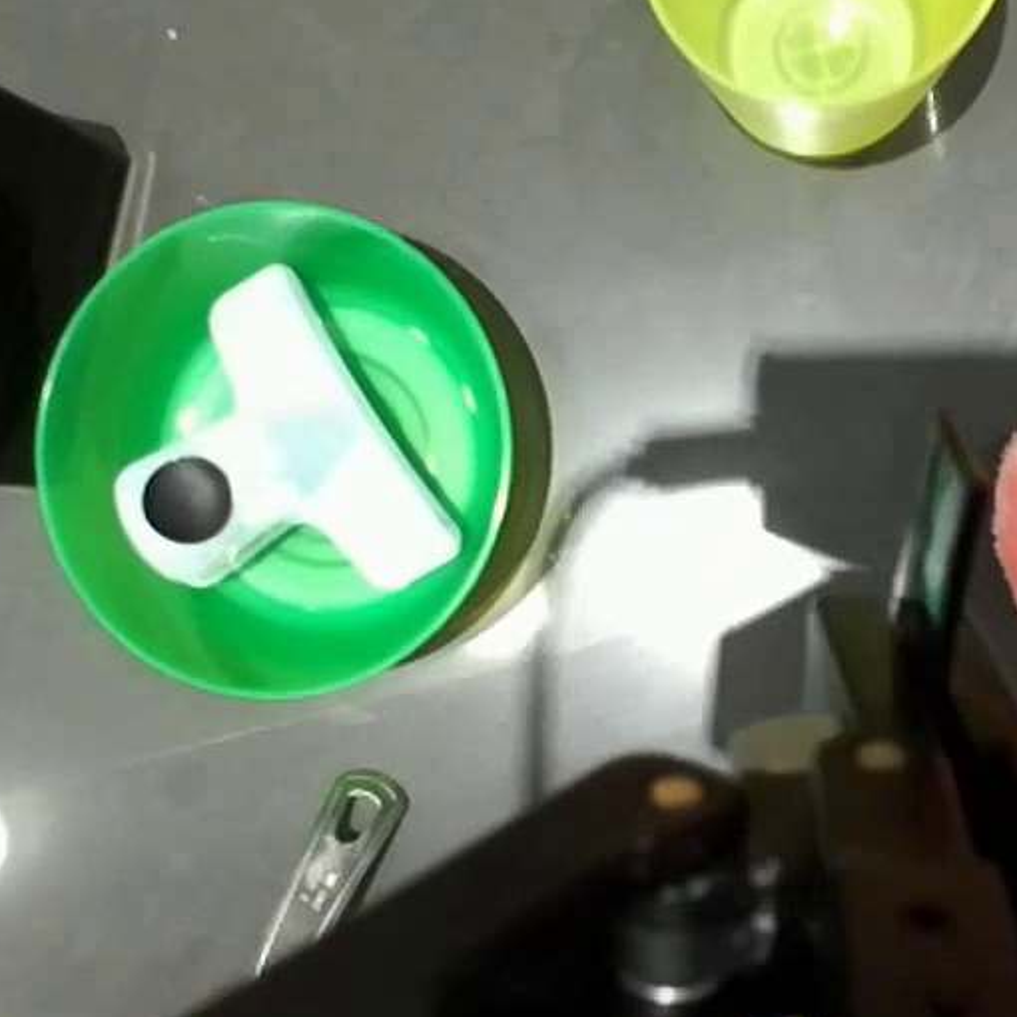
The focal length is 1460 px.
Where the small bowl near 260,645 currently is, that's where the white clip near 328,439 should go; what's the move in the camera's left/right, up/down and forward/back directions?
Left by 21 millimetres, down by 53 millimetres and forward by 14 millimetres.
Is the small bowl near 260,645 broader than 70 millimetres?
Yes.
